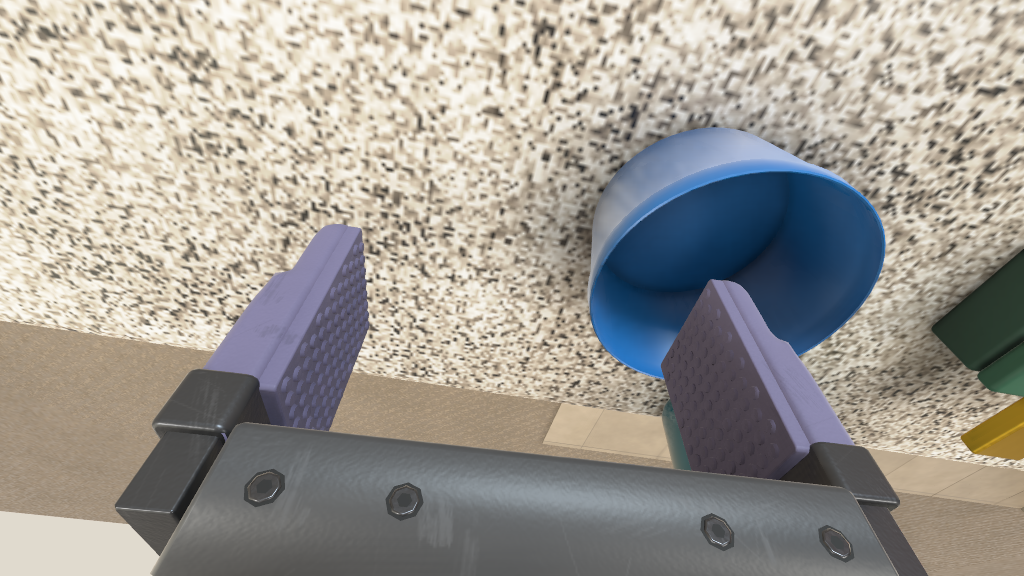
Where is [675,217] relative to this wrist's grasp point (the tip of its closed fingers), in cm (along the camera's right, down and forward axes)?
(6.7, -3.6, 6.3)

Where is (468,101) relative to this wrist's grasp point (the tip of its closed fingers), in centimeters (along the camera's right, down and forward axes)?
(-2.1, -7.5, 3.5)

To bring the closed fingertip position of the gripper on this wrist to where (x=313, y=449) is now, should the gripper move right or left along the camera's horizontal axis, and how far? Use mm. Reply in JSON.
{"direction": "left", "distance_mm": 33}

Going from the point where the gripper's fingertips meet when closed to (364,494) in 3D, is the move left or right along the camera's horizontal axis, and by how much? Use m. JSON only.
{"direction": "left", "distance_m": 0.024}

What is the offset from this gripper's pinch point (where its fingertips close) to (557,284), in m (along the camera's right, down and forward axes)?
(0.018, -0.007, 0.093)

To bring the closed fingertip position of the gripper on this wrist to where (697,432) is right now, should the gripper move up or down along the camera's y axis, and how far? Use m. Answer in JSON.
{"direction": "down", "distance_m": 0.034}

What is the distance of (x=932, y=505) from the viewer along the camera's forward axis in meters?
2.387

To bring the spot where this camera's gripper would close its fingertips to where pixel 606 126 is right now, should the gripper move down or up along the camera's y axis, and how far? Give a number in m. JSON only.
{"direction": "up", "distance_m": 0.067}

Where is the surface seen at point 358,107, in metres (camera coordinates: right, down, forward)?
(-0.059, -0.069, 0.169)

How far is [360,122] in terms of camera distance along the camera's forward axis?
0.173 meters

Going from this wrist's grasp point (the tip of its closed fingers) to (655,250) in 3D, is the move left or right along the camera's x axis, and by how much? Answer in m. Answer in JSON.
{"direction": "right", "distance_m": 0.062}

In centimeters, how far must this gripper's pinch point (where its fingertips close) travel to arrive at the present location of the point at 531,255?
8.4

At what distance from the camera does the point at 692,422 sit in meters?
0.120

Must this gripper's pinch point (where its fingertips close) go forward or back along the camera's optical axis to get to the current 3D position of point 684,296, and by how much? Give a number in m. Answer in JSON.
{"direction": "forward", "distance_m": 0.089}

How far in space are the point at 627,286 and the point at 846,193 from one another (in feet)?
0.316

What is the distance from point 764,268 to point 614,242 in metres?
0.100

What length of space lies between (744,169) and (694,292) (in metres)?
0.102

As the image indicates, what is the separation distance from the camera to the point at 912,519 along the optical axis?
2.503m

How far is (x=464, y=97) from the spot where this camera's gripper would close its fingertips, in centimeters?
8.7

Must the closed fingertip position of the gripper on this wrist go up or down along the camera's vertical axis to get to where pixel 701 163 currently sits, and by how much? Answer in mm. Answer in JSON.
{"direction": "up", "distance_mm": 44}
